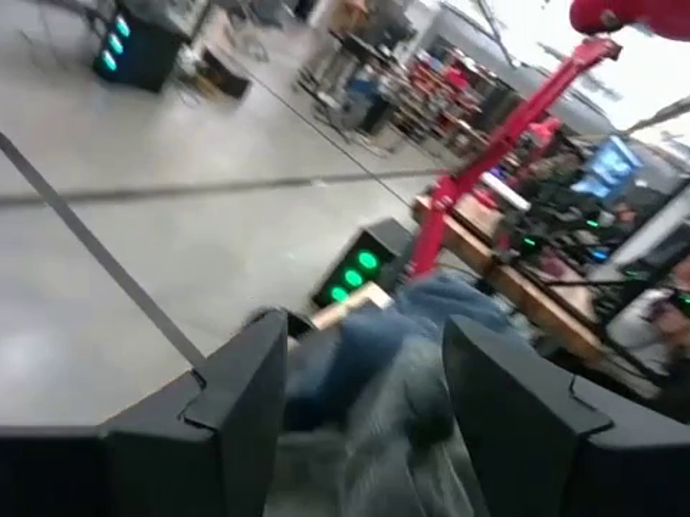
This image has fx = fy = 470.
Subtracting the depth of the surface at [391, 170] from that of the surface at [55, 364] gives -12.7 ft.
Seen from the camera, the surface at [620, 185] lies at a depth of 8.9 ft.
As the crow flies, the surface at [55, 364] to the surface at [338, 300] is 4.2 ft.
